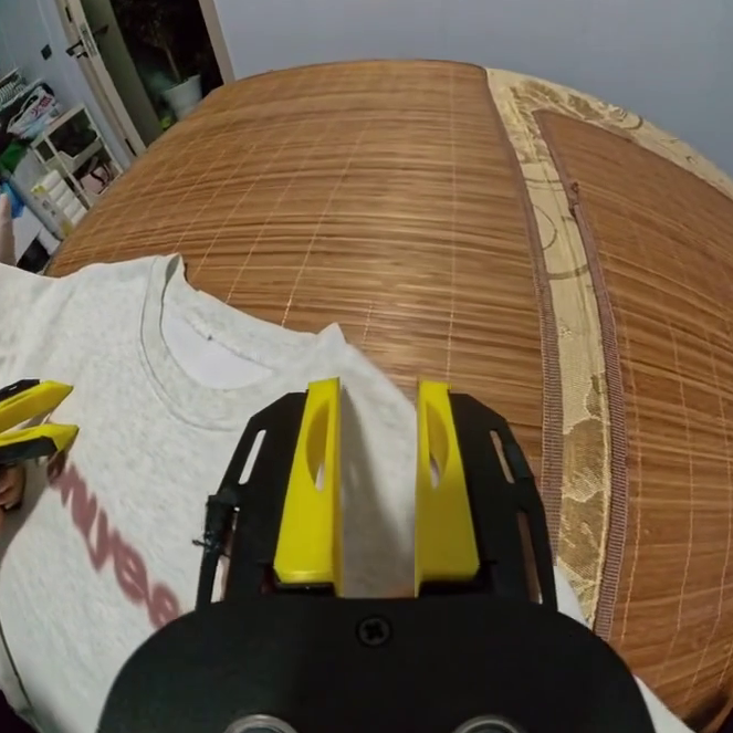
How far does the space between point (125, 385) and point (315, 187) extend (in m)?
0.28

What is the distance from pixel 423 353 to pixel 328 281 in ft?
0.33

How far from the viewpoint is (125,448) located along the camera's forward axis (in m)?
0.20

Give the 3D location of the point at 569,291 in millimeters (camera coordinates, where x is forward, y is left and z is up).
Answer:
(226, -170, 67)

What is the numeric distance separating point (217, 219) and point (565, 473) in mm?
408

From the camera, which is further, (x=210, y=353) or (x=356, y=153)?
(x=356, y=153)

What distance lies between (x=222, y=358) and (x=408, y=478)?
162 mm

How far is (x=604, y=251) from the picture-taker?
0.807ft

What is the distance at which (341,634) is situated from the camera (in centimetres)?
4.1

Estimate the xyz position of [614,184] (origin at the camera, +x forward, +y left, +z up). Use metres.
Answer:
(0.303, -0.330, 0.260)

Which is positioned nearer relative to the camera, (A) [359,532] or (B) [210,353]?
(A) [359,532]

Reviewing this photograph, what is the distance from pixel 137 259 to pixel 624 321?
0.49 meters

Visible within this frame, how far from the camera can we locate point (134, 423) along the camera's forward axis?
0.21 m

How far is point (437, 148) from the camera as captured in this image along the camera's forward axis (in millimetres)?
338

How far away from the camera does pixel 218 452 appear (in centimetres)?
19.4

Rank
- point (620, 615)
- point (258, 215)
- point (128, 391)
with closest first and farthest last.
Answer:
point (620, 615) → point (128, 391) → point (258, 215)

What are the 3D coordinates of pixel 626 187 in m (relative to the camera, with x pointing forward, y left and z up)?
(0.301, -0.352, 0.261)

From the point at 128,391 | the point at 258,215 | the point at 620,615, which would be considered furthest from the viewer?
the point at 258,215

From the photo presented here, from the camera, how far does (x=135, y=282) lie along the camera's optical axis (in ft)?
0.91

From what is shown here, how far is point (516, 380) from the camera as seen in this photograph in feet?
0.64

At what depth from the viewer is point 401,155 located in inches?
13.17

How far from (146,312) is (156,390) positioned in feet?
0.30

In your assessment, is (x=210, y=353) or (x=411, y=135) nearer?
(x=210, y=353)
